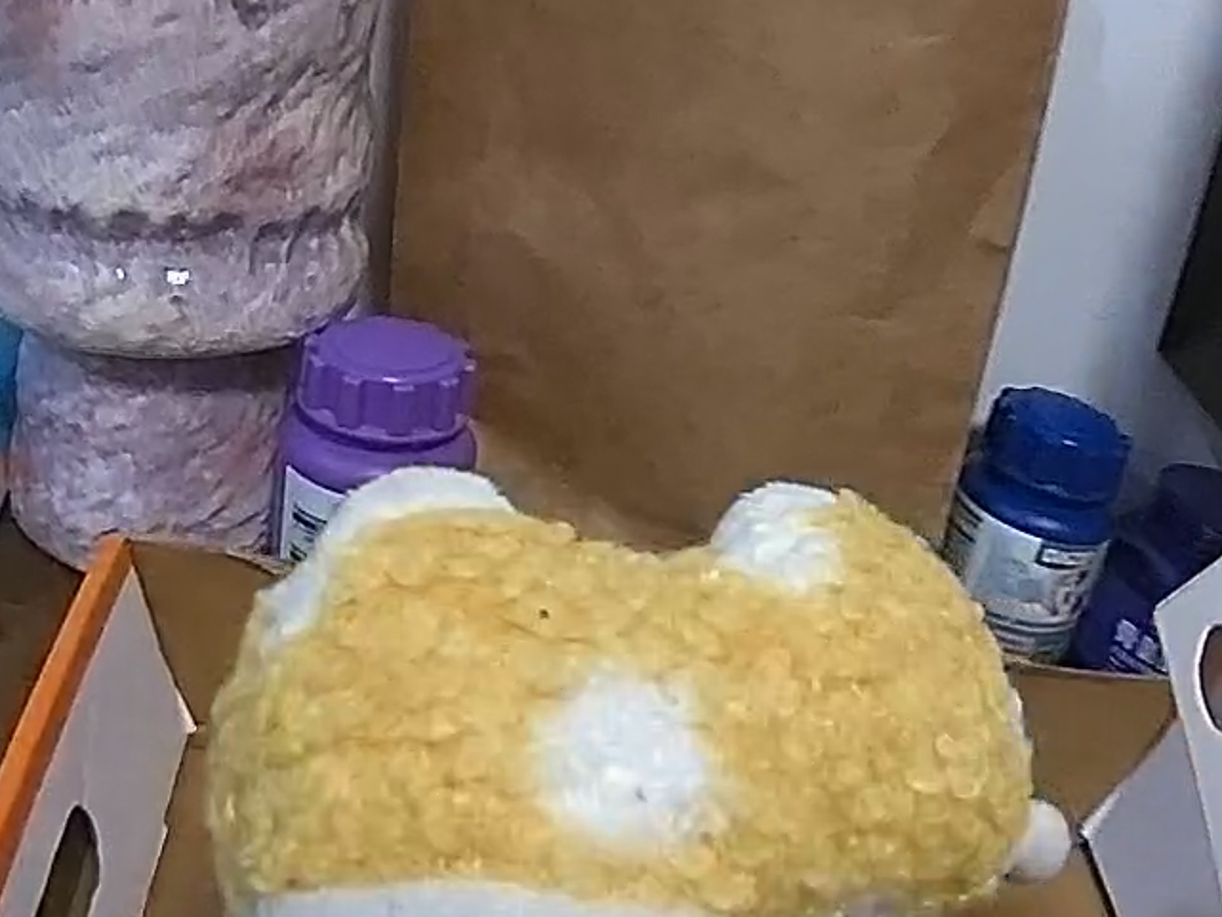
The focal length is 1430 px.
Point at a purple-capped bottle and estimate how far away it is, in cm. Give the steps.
Position in the image: (386, 391)
Edge pixels: (283, 441), (475, 441)
Apparent size = 475 - 283 = 192 px
Real size ≈ 5.9 cm
Distance from the camera = focal length · real size / apparent size = 1430 · 5.9 / 192 = 43.9 cm
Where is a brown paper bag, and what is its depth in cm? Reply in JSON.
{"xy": [713, 115], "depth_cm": 40.9}
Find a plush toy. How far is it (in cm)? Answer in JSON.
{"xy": [532, 788], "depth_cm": 12.5}
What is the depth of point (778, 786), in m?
0.136
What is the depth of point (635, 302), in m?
0.442
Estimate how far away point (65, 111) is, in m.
0.374
